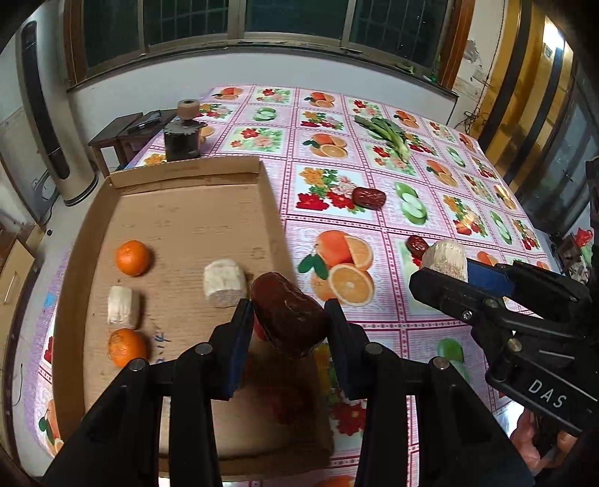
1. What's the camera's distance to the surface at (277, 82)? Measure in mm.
1084 mm
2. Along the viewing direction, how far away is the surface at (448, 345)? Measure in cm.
17.9 cm
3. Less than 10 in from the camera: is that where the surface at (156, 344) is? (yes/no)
yes
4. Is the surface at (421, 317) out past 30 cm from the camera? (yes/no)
no
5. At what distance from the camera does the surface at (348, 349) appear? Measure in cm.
7.9 cm
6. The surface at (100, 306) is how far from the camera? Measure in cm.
16.0 cm
